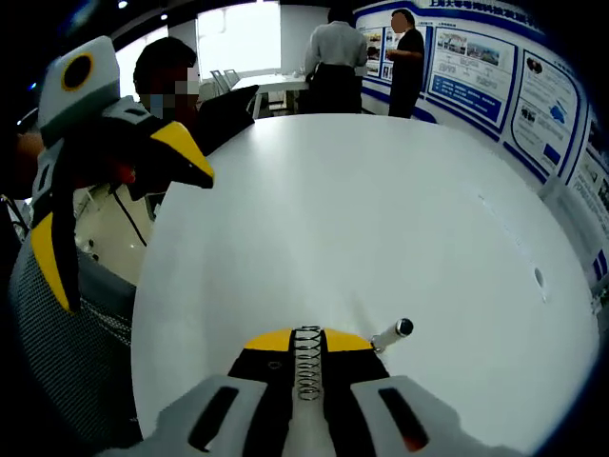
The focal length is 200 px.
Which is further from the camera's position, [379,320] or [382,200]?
[382,200]

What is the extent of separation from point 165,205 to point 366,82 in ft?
14.029

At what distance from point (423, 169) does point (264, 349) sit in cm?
40.6

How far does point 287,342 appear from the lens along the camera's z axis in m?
0.084

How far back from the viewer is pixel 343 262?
0.199 meters

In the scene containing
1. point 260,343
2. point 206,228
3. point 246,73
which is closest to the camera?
point 260,343

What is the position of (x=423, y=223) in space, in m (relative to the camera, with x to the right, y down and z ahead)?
(0.156, -0.016, 0.240)

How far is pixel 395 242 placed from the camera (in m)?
0.217

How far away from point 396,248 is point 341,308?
0.096 m

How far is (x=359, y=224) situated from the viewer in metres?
0.235

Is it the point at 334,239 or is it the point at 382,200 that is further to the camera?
the point at 382,200

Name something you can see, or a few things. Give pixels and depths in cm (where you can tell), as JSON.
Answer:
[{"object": "metal pin", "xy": [391, 334], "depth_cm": 10.6}, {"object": "spring", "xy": [306, 369]}]

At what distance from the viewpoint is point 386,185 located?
293mm

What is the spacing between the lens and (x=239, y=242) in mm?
215

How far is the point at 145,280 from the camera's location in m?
0.174

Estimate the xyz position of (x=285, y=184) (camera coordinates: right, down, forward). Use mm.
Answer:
(-33, -75, 288)

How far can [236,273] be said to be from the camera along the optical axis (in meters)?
0.189

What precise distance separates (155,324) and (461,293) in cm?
32.7
